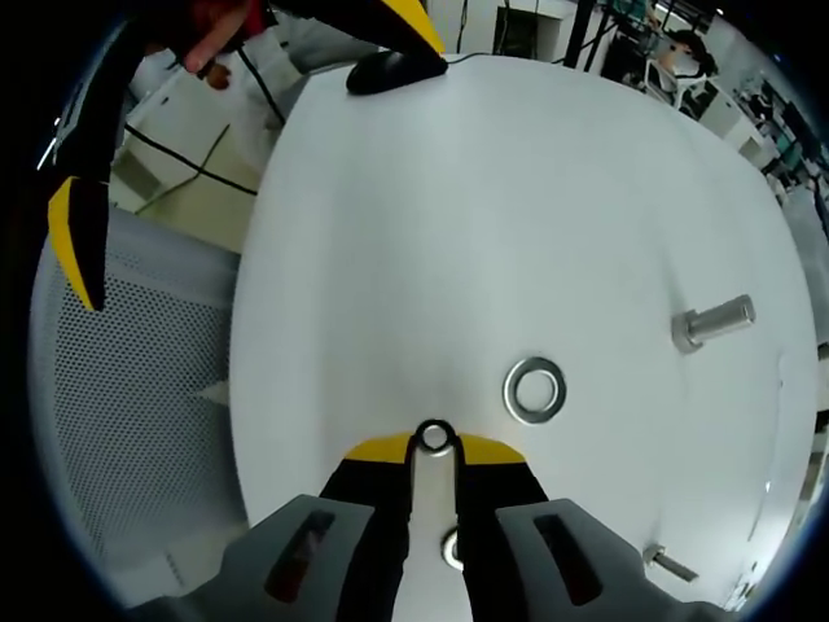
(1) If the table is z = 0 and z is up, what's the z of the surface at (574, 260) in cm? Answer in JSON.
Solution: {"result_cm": 0.0}
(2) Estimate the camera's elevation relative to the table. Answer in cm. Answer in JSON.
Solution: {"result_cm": 13.8}
